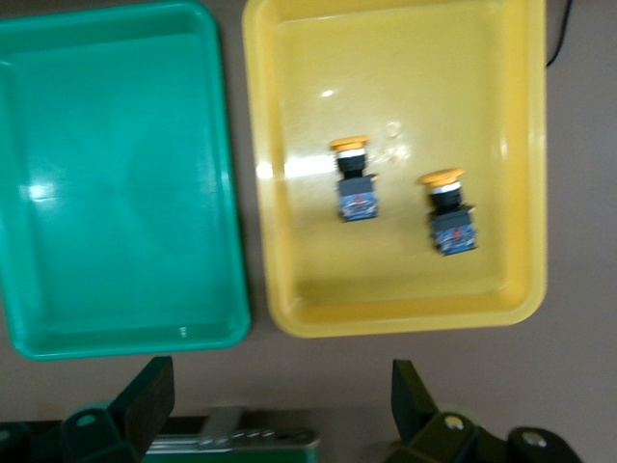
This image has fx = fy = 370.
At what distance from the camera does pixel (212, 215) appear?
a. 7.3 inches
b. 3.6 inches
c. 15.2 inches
c
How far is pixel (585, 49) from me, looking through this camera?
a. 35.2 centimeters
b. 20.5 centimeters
a
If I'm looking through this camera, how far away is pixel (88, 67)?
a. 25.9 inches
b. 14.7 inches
b
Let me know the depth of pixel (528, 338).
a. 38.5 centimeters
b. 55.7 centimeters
a
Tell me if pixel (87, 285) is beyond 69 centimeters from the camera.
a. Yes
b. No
b
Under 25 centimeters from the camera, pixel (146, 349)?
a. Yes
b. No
b
